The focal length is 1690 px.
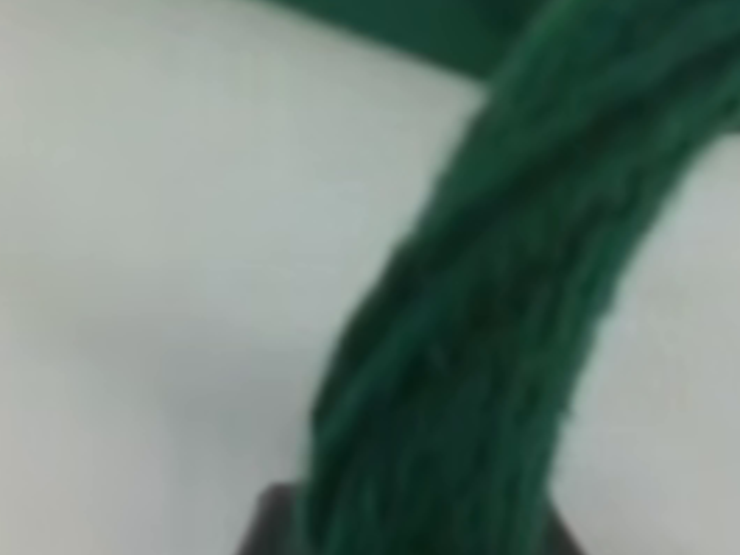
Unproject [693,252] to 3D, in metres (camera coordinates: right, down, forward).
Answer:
(0.044, -0.004, 0.235)

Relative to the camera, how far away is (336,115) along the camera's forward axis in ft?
0.752

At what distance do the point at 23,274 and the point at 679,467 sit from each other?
96 mm

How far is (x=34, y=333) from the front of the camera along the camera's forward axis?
0.783ft

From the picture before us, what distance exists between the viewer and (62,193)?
0.233 metres

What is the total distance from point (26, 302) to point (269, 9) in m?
0.054

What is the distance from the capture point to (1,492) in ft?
0.804

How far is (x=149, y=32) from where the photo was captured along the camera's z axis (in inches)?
8.93

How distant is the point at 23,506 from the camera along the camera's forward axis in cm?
24.6

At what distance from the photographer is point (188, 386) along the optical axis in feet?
0.788

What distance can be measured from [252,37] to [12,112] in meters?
0.035

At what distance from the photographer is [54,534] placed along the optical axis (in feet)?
0.810

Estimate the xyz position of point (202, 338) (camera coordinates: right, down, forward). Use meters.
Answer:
(-0.023, 0.009, 0.238)

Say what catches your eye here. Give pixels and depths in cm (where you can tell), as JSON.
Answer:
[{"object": "strap", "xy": [562, 157]}, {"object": "cream fabric", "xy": [60, 244], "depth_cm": 23.5}]
